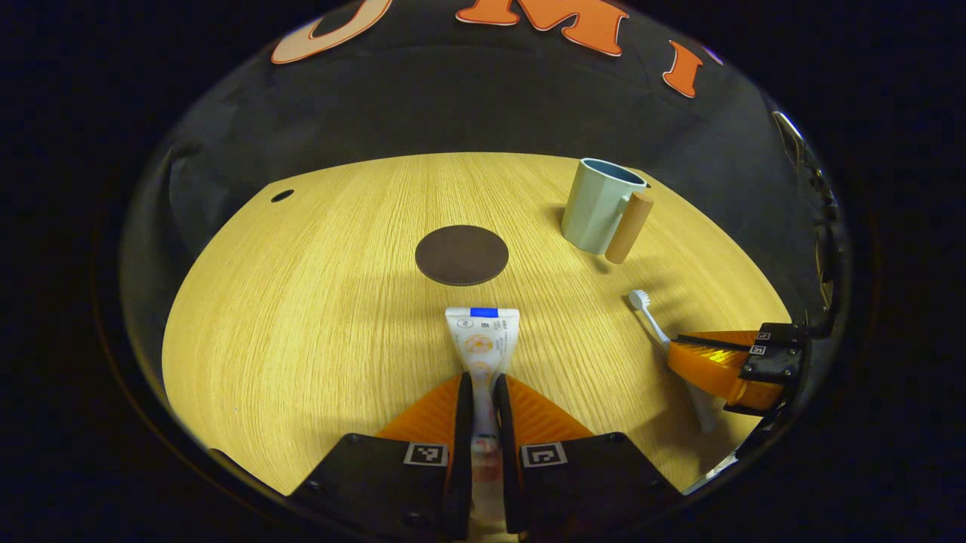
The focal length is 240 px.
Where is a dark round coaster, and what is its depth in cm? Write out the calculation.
Position in the image: (461, 251)
Opposite edges: (415, 255), (508, 255)
Size in pixels = 508 - 415 = 93 px
Real size ≈ 9.5 cm
Distance from the camera = focal length × real size / size in pixels = 240 × 9.5 / 93 = 24.5 cm
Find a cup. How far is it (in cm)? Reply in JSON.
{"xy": [608, 204], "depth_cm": 20.5}
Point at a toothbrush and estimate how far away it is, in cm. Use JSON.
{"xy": [638, 296], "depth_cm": 19.4}
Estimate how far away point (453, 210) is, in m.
0.308
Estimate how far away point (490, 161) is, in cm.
46.1
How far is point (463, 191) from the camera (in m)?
0.346
